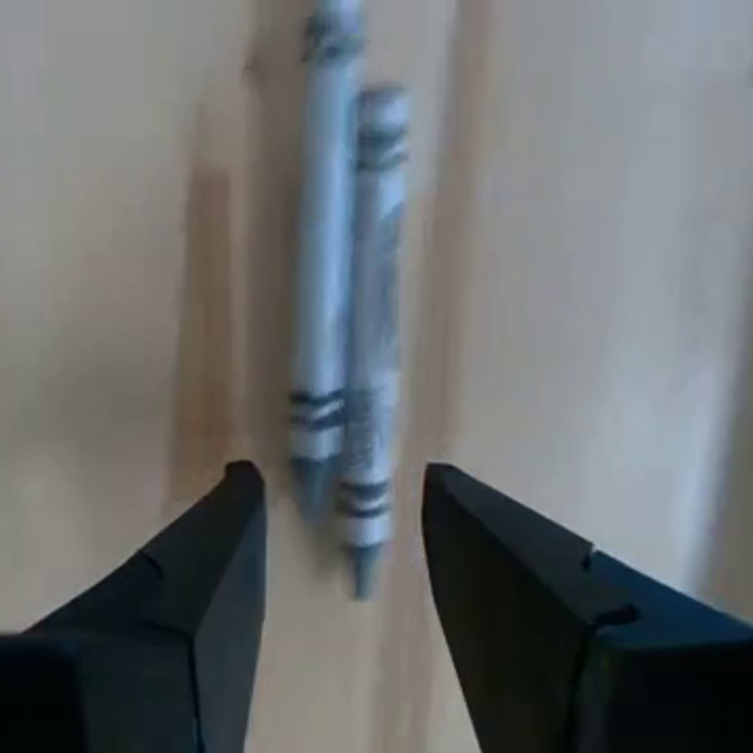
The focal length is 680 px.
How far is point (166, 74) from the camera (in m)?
0.110
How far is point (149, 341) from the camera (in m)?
0.117
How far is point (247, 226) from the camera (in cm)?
11.7
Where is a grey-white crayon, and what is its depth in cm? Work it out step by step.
Location: (383, 103)
Edge pixels: (362, 597), (386, 87)
Apparent size = sqrt((386 - 362)^2 + (597 - 87)^2) = 511 px
True size ≈ 9.3 cm
Distance = focal length * true size / apparent size = 680 * 9.3 / 511 = 12.4 cm
